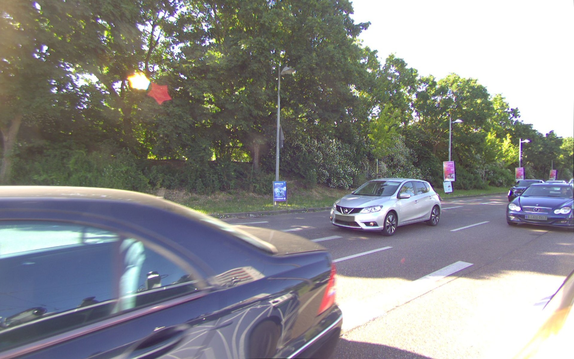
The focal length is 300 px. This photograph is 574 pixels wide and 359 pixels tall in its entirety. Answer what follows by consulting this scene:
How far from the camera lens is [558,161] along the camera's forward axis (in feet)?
182

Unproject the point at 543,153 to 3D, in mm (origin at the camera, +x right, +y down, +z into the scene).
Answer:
(41578, -3429, 47451)

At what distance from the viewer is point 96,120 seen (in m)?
14.7

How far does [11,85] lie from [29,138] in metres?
6.23

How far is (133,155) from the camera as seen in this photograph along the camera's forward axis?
16.4 meters

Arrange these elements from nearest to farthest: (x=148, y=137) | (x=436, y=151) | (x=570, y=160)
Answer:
(x=148, y=137) < (x=436, y=151) < (x=570, y=160)

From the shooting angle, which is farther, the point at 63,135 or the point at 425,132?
the point at 425,132

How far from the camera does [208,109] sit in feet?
42.5

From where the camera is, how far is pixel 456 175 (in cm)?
3039

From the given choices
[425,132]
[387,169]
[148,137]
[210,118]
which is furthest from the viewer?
[425,132]

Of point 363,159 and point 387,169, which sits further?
point 387,169

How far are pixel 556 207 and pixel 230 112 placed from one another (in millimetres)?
12374

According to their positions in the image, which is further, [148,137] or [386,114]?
[386,114]

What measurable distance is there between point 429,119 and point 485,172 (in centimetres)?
1353

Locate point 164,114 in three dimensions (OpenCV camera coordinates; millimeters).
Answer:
(-4907, -2471, 12303)

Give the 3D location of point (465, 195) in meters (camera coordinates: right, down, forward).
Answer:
(14.96, 1.53, 24.35)

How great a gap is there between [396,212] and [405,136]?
1983 cm

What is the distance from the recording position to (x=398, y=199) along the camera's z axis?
8.20 meters

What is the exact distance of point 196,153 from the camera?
43.4 ft

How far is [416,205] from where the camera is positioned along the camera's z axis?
28.7ft

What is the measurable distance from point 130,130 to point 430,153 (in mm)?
29709

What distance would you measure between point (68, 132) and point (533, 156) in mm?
61167

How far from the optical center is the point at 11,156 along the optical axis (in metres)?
10.9
